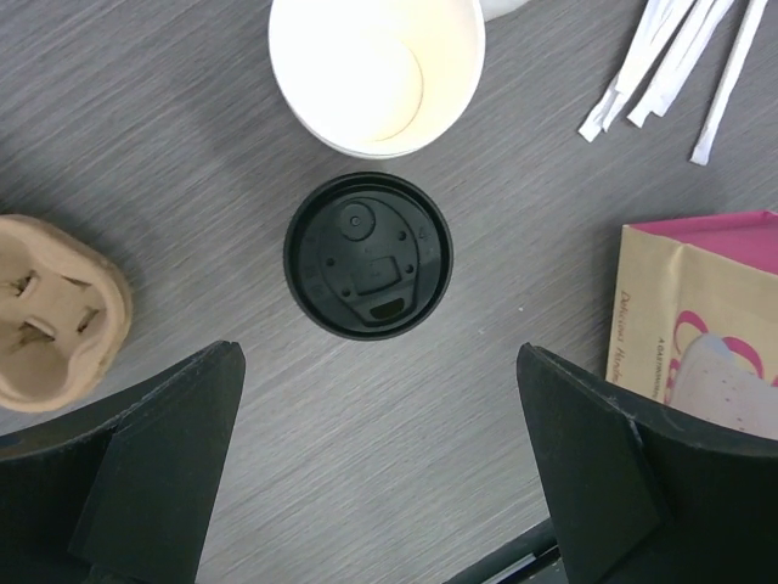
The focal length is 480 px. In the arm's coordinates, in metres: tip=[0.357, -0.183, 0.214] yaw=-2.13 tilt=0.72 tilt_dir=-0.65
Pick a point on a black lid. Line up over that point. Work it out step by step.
Black lid: pixel (368, 256)
Going straight down, the gripper lands at: (366, 301)
Gap right in the image ≈ 0.001 m
Gap up in the image ≈ 0.023 m
Image right, in the arm's axes = (cos(yaw), sin(yaw)) = (cos(-2.13), sin(-2.13)) = (-0.531, -0.848)
Image up, in the arm's axes = (-sin(yaw), cos(yaw)) = (0.848, -0.531)
Move = gap right × image right + gap up × image up = 0.001 × (-0.531, -0.848) + 0.023 × (0.848, -0.531) = (0.019, -0.013) m
Goal = tip + move = (0.357, -0.183) + (0.019, -0.013) = (0.376, -0.196) m
Distance to move = √(0.019² + (-0.013)²) = 0.023 m
Lined up to begin with (within 0.02 m)? 0.023 ≥ 0.02, so no
